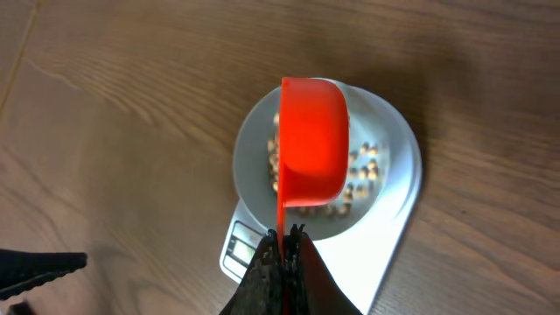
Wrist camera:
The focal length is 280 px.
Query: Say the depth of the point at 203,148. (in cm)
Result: 36.0 centimetres
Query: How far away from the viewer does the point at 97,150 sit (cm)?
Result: 46.4 centimetres
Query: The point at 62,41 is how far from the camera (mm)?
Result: 571 millimetres
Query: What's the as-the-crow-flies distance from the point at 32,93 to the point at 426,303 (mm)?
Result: 784 millimetres
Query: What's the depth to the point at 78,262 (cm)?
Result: 20.4 centimetres
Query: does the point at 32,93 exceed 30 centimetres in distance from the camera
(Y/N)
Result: Y
